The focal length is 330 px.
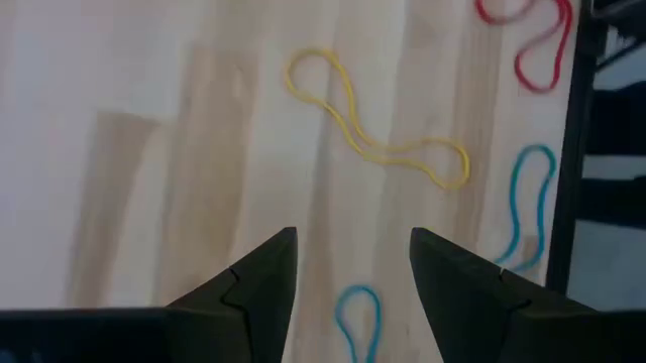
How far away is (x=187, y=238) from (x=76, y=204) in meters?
0.063

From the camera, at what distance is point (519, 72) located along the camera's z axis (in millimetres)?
237

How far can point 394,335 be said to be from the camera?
222mm

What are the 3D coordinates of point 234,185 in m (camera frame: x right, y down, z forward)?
(-0.055, 0.000, 0.199)

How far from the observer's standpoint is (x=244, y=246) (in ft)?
0.658

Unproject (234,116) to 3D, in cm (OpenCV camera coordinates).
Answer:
(-5.5, -4.1, 19.8)

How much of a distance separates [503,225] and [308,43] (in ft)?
0.612

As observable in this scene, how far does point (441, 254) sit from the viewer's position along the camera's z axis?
0.083 m

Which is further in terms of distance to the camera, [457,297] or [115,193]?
[115,193]

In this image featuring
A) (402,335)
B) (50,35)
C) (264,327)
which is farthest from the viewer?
(402,335)

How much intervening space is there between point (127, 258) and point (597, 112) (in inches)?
13.53

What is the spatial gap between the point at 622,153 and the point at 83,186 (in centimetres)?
37.8

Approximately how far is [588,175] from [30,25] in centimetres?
37.8

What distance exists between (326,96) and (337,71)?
18mm

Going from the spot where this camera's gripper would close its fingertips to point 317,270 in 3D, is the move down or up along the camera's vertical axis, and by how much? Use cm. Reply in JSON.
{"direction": "down", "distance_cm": 3.6}

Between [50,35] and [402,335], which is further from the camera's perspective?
[402,335]

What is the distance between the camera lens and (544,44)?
24.1cm

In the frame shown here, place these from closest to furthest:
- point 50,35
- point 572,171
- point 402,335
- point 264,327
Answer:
point 264,327 < point 50,35 < point 402,335 < point 572,171

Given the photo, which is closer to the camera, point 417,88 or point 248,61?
point 248,61

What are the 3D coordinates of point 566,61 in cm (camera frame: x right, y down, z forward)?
(18.3, -9.4, 24.5)

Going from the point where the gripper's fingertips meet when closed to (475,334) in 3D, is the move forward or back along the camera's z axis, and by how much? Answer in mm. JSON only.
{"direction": "back", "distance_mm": 41}

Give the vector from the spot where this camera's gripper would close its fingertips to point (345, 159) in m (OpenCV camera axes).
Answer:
(0.003, -0.035, 0.103)

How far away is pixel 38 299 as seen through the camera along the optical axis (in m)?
0.179

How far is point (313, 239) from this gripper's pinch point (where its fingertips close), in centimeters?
10.2

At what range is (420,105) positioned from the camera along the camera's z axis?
8.75 inches

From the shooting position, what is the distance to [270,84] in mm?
202

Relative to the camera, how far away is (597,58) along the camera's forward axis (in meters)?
0.247
